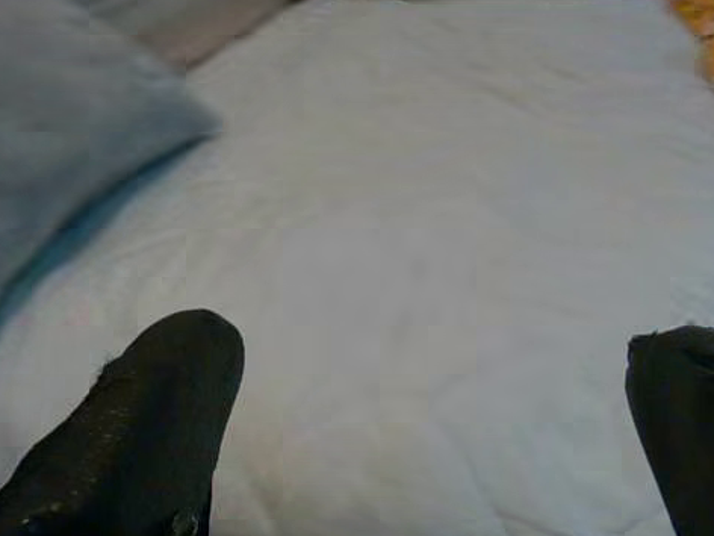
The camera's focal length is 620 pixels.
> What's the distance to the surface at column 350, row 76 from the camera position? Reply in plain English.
The estimated depth of the surface at column 350, row 76 from the camera is 0.863 metres.
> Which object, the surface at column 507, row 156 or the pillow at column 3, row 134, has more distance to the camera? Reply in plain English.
As for the surface at column 507, row 156 and the pillow at column 3, row 134, the farther away is the surface at column 507, row 156.
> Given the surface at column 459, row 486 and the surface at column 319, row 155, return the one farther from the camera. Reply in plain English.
In this photo, of the surface at column 459, row 486 and the surface at column 319, row 155, the more distant one is the surface at column 319, row 155.
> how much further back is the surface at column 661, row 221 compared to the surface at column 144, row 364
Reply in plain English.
The camera's distance to the surface at column 661, row 221 is greater than its distance to the surface at column 144, row 364 by 0.406 metres.
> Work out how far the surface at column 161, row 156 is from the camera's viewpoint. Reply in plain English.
The camera is separated from the surface at column 161, row 156 by 0.661 metres.
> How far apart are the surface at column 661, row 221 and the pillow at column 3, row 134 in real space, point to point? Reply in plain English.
The surface at column 661, row 221 and the pillow at column 3, row 134 sit about 0.503 metres from each other.
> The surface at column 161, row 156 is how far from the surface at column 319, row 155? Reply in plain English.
Measured point to point, the surface at column 319, row 155 and the surface at column 161, row 156 are 0.167 metres apart.
